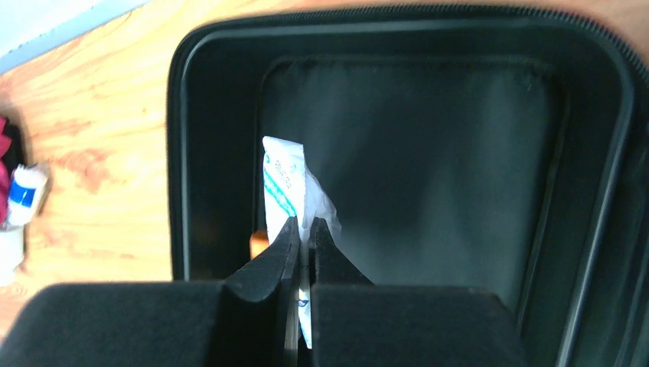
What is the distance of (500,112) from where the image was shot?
7.63 inches

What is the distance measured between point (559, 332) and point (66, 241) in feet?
1.841

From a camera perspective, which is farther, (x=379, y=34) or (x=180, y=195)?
(x=180, y=195)

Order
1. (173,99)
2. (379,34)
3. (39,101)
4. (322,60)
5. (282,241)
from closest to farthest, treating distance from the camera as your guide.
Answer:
1. (282,241)
2. (379,34)
3. (173,99)
4. (322,60)
5. (39,101)

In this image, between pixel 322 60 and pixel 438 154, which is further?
pixel 322 60

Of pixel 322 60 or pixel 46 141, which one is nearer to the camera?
pixel 322 60

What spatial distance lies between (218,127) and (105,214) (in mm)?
276

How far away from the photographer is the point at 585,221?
13.4 centimetres

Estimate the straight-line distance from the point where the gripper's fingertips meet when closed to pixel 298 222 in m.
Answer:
0.018

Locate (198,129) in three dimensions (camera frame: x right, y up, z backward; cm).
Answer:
(-7.9, 3.4, -21.3)

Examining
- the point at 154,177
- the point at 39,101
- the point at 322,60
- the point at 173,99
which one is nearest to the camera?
the point at 173,99

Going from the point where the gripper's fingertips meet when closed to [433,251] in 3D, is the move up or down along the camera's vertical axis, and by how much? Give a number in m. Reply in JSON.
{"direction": "down", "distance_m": 0.029}

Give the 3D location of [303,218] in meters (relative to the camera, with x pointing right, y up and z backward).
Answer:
(-0.007, -0.015, -0.134)

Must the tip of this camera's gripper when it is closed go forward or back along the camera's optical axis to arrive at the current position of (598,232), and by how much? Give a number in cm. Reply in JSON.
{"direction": "back", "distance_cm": 2.6}

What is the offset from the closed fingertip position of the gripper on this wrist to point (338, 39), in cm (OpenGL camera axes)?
(1.5, 9.5, -2.4)

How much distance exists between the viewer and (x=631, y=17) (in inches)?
6.54

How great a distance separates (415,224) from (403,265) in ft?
0.108

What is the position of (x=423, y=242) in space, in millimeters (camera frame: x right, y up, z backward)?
(71, -42, -229)

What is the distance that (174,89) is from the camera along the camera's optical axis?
19.7cm

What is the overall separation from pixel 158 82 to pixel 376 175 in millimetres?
241

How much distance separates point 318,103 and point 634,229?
189 mm

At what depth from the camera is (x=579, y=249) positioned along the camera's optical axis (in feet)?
0.444

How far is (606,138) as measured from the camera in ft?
0.408

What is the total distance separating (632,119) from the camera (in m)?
0.113

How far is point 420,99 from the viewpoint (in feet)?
0.700

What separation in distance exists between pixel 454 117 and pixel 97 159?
0.400 meters

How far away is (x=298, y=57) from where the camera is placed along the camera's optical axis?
0.244m
